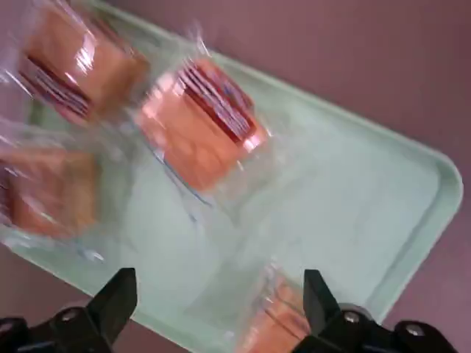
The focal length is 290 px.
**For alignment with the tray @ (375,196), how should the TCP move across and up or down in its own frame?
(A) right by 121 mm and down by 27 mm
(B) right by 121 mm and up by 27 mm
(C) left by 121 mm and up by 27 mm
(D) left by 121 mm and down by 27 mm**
B

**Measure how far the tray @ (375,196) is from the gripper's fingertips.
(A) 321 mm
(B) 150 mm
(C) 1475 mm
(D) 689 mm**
B

